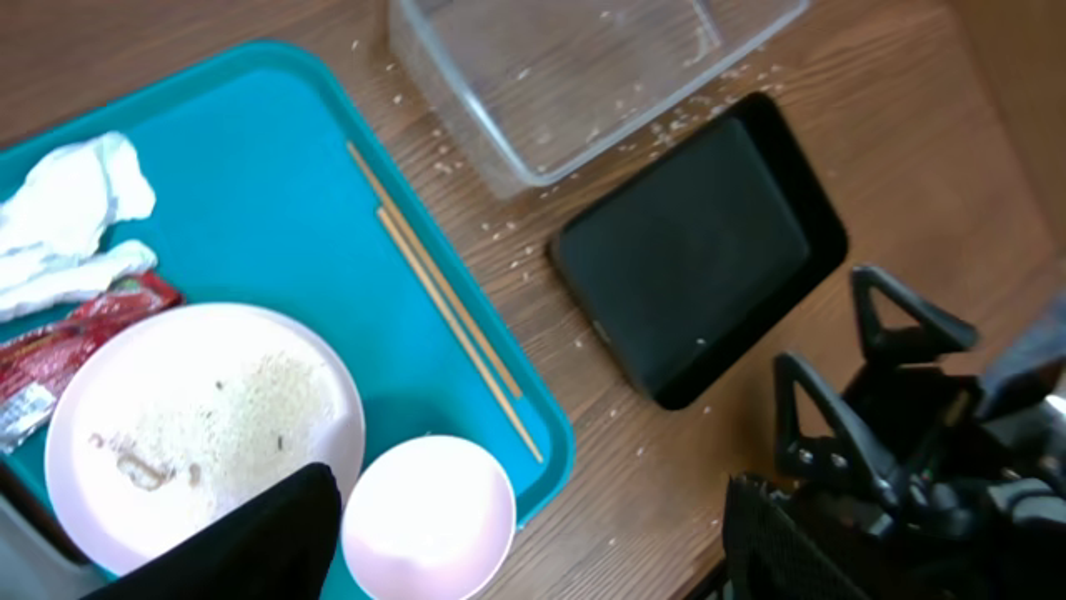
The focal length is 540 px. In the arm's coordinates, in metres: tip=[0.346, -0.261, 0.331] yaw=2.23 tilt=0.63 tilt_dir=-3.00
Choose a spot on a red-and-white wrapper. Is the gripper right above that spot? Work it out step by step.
Red-and-white wrapper: pixel (75, 334)
Where the gripper would land: (383, 376)
Error right in the image: about -0.188 m
Error up in the image: about 0.030 m
Image right, in the arm's axes = (cos(yaw), sin(yaw)) = (cos(2.23), sin(2.23)) = (-0.612, 0.790)
Image up, in the arm's axes = (-sin(yaw), cos(yaw)) = (-0.790, -0.612)
Move = error right * image right + error up * image up = -0.188 * (-0.612, 0.790) + 0.030 * (-0.790, -0.612) = (0.091, -0.167) m
Target = tip + move = (0.346, -0.261) + (0.091, -0.167) = (0.437, -0.428) m
Length of the move = sqrt(0.091^2 + (-0.167)^2) = 0.190 m
Lined up (within 0.02 m)? 0.190 >= 0.02, so no
